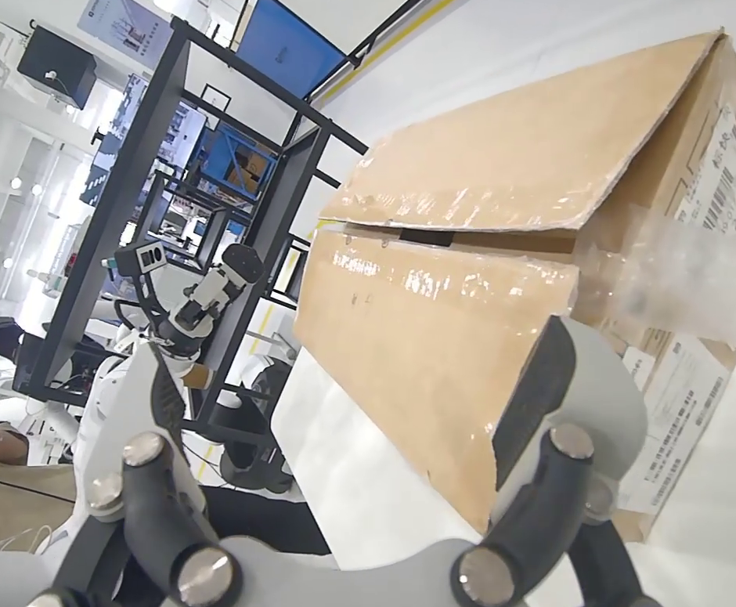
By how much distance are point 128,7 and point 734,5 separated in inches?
146.58

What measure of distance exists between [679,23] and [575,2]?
1.819ft

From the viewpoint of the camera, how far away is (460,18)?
216.8 centimetres

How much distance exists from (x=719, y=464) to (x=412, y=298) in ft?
0.70

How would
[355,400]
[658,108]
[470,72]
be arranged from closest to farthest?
[658,108] < [355,400] < [470,72]

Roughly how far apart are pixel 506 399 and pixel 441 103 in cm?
212.0

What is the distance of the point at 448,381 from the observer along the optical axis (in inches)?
7.55

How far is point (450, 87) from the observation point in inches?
76.92

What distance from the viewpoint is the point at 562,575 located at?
270mm

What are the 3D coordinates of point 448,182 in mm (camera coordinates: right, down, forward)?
(50, -73, 240)

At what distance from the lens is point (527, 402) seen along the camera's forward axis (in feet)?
0.29

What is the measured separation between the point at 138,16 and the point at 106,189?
3180 mm

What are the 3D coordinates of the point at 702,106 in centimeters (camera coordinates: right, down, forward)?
(13.5, -7.9, 14.4)

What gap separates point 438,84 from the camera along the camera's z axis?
2.06m

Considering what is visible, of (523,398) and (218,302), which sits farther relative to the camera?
(218,302)

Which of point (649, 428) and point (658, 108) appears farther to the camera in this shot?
point (649, 428)

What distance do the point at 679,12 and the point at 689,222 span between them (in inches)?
57.97

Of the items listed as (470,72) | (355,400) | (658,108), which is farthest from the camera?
(470,72)

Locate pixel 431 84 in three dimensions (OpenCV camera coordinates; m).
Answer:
(0.353, -1.226, 2.137)

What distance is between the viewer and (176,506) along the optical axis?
68mm

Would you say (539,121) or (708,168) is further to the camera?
(539,121)

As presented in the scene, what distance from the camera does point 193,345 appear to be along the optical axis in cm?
48.3

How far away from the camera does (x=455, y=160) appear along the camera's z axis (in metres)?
0.25
